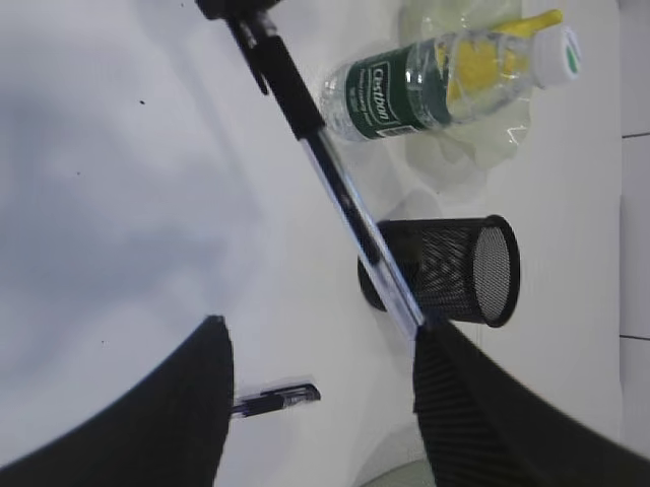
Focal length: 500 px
<question>The bottle at pixel (406, 85): offset from the fingertips, in the hand frame? No need to be exact. Answer in a sentence.</question>
<answer>Move the gripper 62 millimetres right, 19 millimetres up and 247 millimetres forward.</answer>
